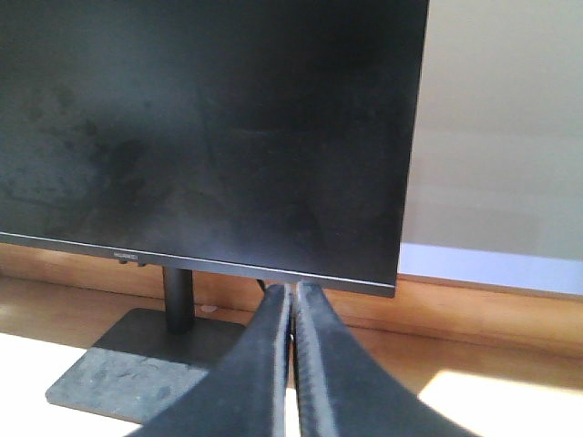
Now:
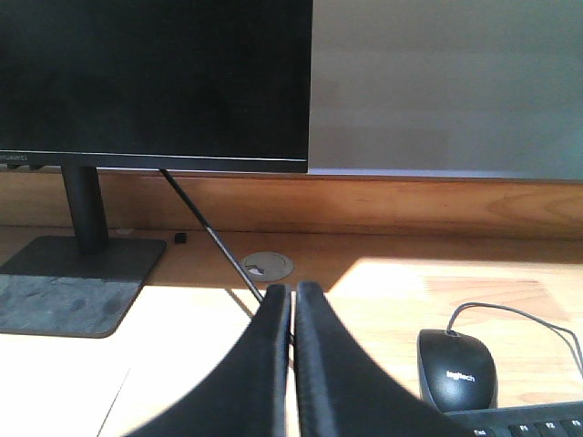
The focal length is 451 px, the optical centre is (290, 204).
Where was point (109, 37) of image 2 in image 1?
[221, 162]
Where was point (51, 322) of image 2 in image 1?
[139, 410]
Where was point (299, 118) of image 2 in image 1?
[390, 246]
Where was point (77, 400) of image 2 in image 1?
out of view
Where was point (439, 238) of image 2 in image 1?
[529, 355]
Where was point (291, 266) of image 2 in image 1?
hidden
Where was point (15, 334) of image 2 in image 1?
[107, 418]
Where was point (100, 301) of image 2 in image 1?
[183, 391]
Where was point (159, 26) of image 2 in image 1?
[266, 156]
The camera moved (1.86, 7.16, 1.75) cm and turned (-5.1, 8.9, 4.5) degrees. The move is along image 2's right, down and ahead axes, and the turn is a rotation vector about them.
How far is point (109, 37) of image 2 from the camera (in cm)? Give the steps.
Match in image 1: (221, 162)
Lens distortion: small
Corrected for the turn = (221, 162) rotated by (5.1, -8.9, -4.5) degrees = (141, 127)
Disparity in y = 127 - 37 = 90 px
Pixels from centre = 127 - 204 = -77 px
Depth = (focal length * move down - pixels from centre * move ahead) / disparity = (451 * 7.16 - (-77) * 1.75) / 90 = (3229.16 - (-134.75)) / 90 = 3363.91 / 90 = 37.4 cm
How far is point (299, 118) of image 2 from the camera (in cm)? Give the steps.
Match in image 1: (390, 246)
Lens distortion: small
Corrected for the turn = (390, 246) rotated by (5.1, -8.9, -4.5) degrees = (320, 200)
Disparity in y = 200 - 118 = 82 px
Pixels from centre = 200 - 204 = -4 px
Depth = (focal length * move down - pixels from centre * move ahead) / disparity = (451 * 7.16 - (-4) * 1.75) / 82 = (3229.16 - (-7)) / 82 = 3236.16 / 82 = 39.5 cm
